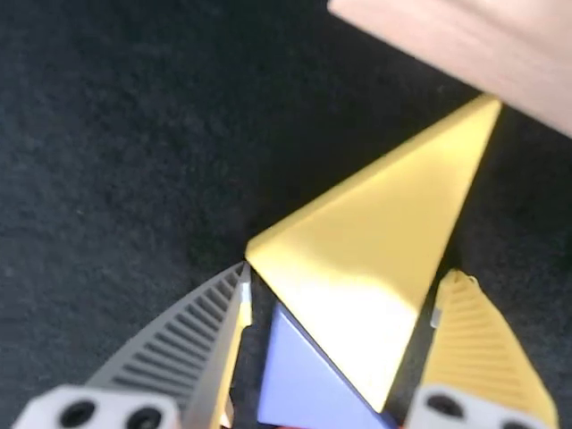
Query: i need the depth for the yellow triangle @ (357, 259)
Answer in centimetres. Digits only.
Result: 11.4
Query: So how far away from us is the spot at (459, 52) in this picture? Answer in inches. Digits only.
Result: 3.8
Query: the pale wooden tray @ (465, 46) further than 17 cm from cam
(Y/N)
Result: N.
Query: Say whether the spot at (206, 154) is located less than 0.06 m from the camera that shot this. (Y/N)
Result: N.
